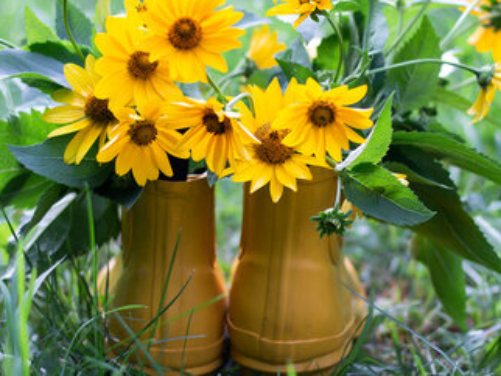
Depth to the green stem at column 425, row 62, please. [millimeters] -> 883 mm
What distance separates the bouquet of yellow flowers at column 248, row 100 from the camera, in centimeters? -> 85.2 cm
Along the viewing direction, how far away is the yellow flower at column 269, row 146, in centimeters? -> 78.5 cm
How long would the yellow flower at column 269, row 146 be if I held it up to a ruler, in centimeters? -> 7.2 cm
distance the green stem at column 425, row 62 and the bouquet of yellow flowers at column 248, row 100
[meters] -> 0.133 m
